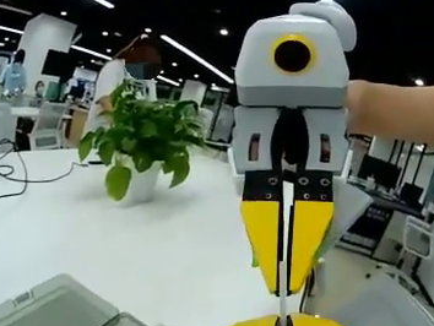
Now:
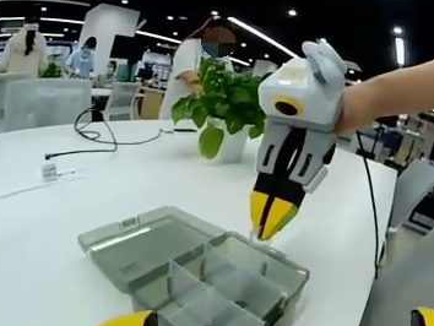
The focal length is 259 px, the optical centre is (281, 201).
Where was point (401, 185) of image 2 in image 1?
hidden
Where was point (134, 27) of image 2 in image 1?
[69, 41]
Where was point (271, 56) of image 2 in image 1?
[201, 77]
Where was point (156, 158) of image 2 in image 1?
[64, 201]
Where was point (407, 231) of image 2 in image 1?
[339, 251]
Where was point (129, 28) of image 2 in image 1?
[64, 42]
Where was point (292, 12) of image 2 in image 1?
[223, 32]
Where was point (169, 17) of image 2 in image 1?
[104, 33]
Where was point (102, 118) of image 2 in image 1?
[28, 142]
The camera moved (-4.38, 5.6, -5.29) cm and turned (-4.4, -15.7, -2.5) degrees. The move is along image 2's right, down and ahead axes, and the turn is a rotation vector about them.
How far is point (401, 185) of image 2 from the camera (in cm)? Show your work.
Match in image 1: hidden, so can't triangulate
Depth by eye ≈ 136.1 cm
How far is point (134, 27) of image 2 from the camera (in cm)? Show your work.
Match in image 1: (69, 41)
Lens distortion: too large to triangulate
Depth by eye ≈ 397.0 cm
